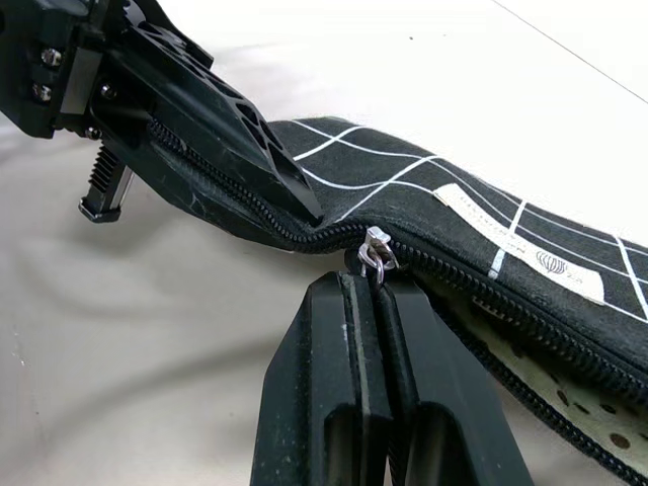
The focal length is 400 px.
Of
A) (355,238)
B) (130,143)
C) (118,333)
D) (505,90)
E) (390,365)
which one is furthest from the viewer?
(505,90)

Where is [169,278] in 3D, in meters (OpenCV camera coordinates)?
(-0.064, 0.016, 0.170)

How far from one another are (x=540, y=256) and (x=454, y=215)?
31 millimetres

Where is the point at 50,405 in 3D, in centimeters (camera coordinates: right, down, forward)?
(-9.8, 6.0, 14.4)

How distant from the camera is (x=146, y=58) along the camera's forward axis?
11.7 cm

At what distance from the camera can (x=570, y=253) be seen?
132mm

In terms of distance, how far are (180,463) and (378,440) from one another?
0.104 metres

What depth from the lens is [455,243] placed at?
0.097 metres

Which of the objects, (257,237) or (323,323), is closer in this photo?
(323,323)

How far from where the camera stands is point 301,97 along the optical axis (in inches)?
9.47

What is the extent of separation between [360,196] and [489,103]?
0.571 feet

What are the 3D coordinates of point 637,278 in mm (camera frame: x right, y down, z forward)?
(101, 12, 125)

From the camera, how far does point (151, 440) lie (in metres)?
0.137

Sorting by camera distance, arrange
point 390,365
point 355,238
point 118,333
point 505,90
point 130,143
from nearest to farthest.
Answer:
point 390,365 → point 355,238 → point 130,143 → point 118,333 → point 505,90

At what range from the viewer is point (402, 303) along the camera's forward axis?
0.237 ft

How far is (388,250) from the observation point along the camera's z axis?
0.088m

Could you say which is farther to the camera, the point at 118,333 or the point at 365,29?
the point at 365,29

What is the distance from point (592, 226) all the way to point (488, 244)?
4.75 inches

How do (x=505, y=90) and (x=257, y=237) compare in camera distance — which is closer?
(x=257, y=237)

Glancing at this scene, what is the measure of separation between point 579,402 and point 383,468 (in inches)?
2.52

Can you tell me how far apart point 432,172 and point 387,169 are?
0.015m

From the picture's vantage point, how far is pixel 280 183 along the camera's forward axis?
102 millimetres

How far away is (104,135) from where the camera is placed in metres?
0.125
